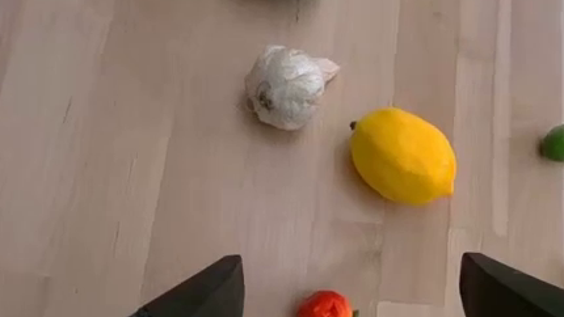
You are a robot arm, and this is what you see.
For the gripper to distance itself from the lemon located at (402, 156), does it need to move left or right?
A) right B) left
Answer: B) left
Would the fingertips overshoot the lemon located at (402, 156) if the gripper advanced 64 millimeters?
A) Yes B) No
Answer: B) No
